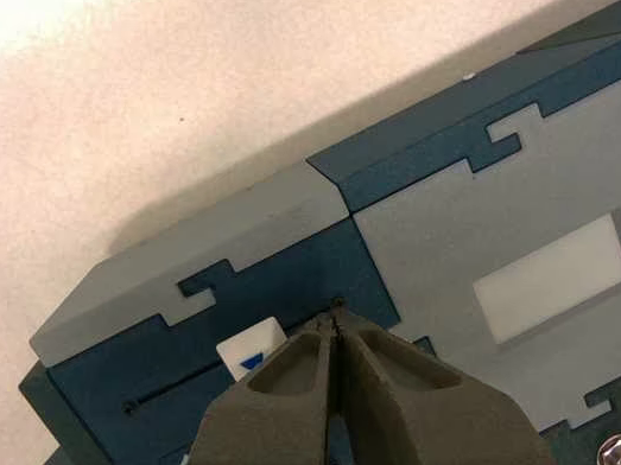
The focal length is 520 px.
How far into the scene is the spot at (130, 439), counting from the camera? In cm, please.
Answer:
Approximately 15.3 cm
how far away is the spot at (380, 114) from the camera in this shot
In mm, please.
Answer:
Approximately 227 mm
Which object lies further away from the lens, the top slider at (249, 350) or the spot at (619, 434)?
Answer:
The spot at (619, 434)
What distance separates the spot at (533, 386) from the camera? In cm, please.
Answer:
Approximately 16.9 cm
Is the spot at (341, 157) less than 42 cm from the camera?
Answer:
Yep
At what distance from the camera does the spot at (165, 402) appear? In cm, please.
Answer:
Approximately 15.2 cm
